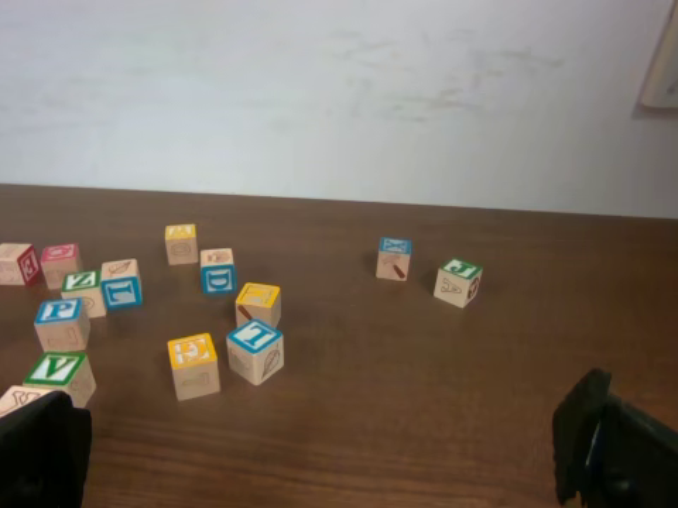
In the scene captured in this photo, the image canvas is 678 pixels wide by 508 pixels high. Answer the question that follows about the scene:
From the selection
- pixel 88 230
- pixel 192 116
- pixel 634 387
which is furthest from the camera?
pixel 192 116

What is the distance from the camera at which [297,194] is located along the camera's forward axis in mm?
634

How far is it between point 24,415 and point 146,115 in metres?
0.59

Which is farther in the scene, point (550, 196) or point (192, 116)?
point (550, 196)

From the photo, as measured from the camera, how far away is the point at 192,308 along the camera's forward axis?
0.41 metres

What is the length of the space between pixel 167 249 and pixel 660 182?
2.003ft

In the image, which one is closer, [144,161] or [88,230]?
[88,230]

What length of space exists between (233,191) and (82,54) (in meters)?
0.25

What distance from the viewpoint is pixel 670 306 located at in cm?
46.0

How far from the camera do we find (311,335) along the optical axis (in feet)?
1.27

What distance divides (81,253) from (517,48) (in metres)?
0.54

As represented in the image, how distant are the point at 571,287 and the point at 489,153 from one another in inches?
8.17

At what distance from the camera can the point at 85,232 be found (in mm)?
517

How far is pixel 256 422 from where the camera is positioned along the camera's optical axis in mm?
304

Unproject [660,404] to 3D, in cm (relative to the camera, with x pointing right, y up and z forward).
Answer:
(23.1, -10.9, 34.9)

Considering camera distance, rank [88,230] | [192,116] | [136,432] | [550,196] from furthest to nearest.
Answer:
1. [550,196]
2. [192,116]
3. [88,230]
4. [136,432]

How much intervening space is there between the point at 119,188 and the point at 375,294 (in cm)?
41.8

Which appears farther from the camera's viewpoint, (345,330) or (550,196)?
(550,196)

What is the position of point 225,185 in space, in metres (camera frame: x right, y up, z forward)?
(-0.160, 0.096, 0.629)

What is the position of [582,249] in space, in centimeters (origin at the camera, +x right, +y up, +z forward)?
(28.0, 0.6, 55.4)

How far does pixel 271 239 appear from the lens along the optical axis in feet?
1.74

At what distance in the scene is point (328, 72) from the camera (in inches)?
21.84

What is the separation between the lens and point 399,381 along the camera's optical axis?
34.7cm
